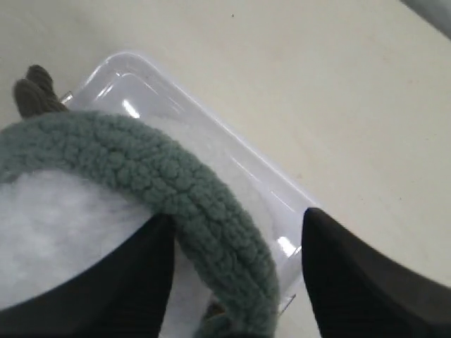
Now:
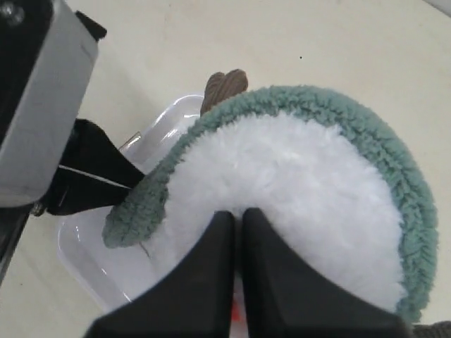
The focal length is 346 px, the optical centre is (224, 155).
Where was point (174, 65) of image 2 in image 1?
[104, 22]
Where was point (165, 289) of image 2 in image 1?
on the gripper
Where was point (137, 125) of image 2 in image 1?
[68, 84]
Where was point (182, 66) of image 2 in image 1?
[112, 23]
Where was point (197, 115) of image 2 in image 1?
[130, 74]
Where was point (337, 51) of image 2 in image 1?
[264, 10]
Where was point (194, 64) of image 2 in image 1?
[125, 21]
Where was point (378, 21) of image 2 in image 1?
out of view
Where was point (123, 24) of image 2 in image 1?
out of view
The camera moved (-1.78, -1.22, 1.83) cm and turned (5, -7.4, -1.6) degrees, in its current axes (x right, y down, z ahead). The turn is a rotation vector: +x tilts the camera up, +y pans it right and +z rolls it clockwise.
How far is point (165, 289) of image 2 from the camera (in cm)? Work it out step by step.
In image 1: it moves with the camera, so can't triangulate
Depth: about 6.9 cm
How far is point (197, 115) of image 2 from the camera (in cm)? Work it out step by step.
In image 1: (130, 74)
Lens distortion: small
With the camera's turn undone = (130, 74) rotated by (-5, 7.4, 1.6) degrees = (180, 105)
Disparity in x = 180 - 197 = -17 px
Pixels from centre = 180 - 224 = -44 px
Depth = (focal length * move right - pixels from centre * move ahead) / disparity = (346 * (-1.78) - (-44) * 1.83) / (-17) = (-615.88 - (-80.52)) / (-17) = -535.36 / (-17) = 31.5 cm
